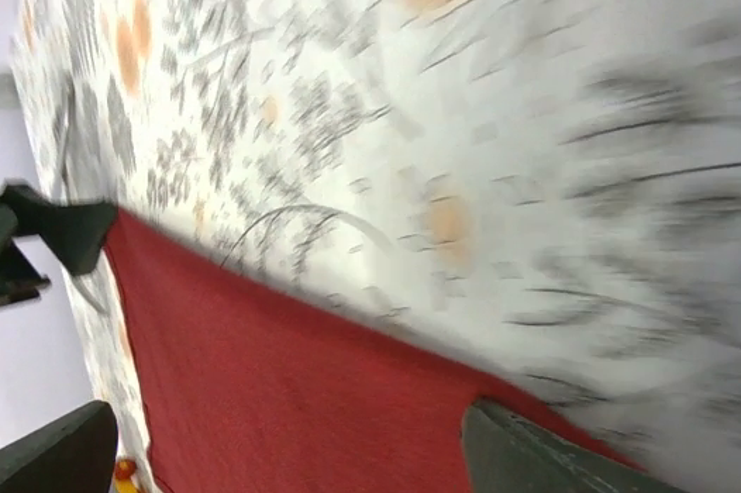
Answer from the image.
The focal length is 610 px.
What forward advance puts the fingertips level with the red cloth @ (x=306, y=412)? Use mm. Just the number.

48

